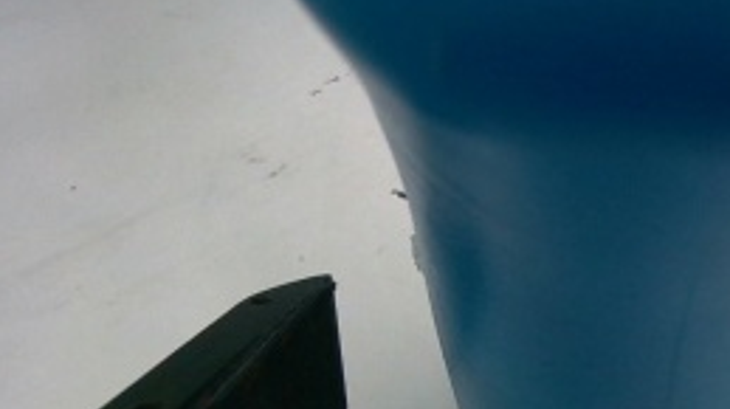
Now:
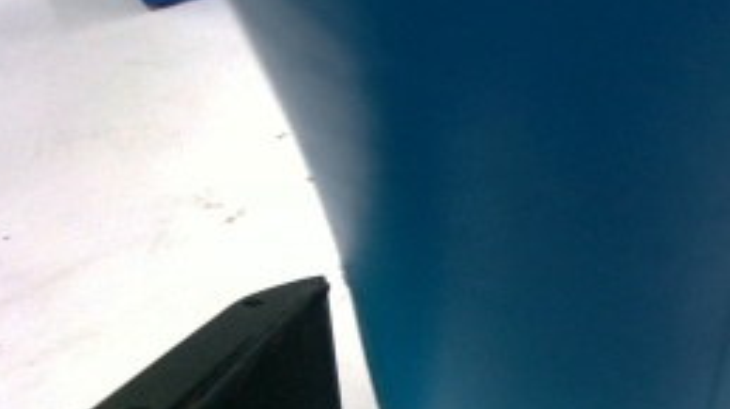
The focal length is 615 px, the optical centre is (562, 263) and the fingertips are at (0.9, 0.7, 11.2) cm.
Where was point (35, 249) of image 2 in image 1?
[101, 198]
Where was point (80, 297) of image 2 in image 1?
[147, 244]
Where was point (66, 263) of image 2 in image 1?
[130, 212]
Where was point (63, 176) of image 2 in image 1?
[116, 129]
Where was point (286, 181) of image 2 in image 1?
[324, 138]
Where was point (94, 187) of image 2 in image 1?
[146, 140]
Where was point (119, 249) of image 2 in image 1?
[177, 200]
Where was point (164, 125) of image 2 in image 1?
[205, 80]
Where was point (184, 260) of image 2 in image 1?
[236, 212]
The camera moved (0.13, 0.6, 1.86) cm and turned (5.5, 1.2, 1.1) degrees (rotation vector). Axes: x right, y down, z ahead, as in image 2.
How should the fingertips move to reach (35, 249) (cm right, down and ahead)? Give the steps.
In image 1: (101, 198)
Lens distortion: small
Corrected for the turn = (101, 198) rotated by (-5.5, -1.2, -1.1) degrees = (82, 266)
Parallax in x = 82 − 35 = 47 px
Pixels from centre = 82 − 562 = -480 px
Depth = (focal length × move right − pixels from centre × move ahead) / parallax = (615 × 0.13 − (-480) × 1.86) / 47 = (79.95 − (-892.8)) / 47 = 972.75 / 47 = 20.7 cm
Right of the camera ≈ -18.0 cm
Down from the camera ≈ -0.5 cm
Offset = (right, down, depth) − fingertips = (-18.0, -0.5, 20.7) − (0.9, 0.7, 11.2) = (-18.9, -1.2, 9.5) cm
Between the fingers? no
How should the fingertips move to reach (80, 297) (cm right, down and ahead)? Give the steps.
In image 1: (147, 244)
Lens distortion: small
Corrected for the turn = (147, 244) rotated by (-5.5, -1.2, -1.1) degrees = (127, 311)
Parallax in x = 127 − 80 = 47 px
Pixels from centre = 127 − 562 = -435 px
Depth = (focal length × move right − pixels from centre × move ahead) / parallax = (615 × 0.13 − (-435) × 1.86) / 47 = (79.95 − (-809.1)) / 47 = 889.05 / 47 = 18.9 cm
Right of the camera ≈ -15.0 cm
Down from the camera ≈ 1.0 cm
Offset = (right, down, depth) − fingertips = (-15.0, 1.0, 18.9) − (0.9, 0.7, 11.2) = (-15.9, 0.3, 7.7) cm
Between the fingers? no
